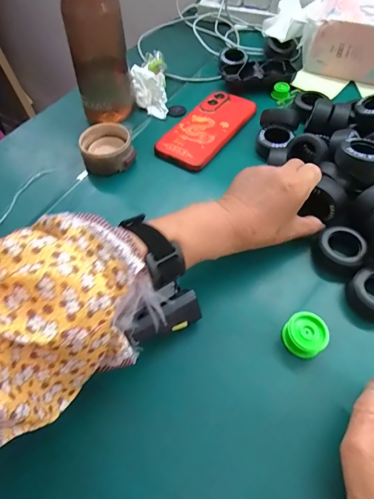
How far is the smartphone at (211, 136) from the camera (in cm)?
49.5
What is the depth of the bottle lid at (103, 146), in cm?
46.6
